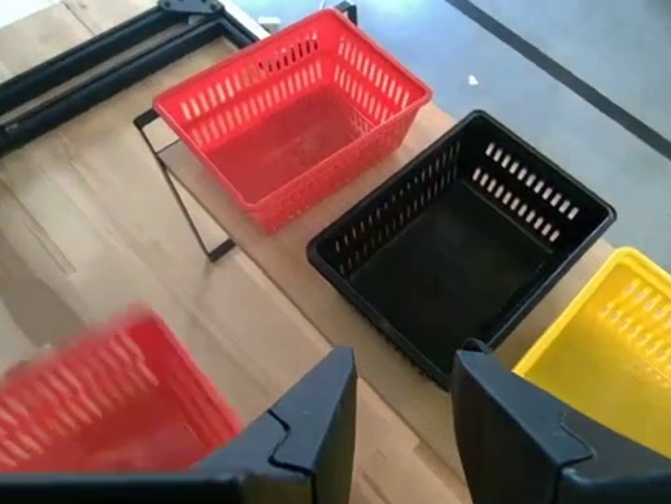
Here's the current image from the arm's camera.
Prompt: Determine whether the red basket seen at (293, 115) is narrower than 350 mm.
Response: yep

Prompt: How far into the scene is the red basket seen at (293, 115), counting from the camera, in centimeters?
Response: Estimated at 41.1 cm.

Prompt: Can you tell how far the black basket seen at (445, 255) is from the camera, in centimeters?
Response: It's about 35.2 cm away.

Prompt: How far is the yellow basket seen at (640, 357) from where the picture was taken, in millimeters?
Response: The camera is 318 mm from the yellow basket seen at (640, 357).

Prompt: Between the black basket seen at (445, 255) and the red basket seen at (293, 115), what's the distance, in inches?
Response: Straight line: 6.8 in.

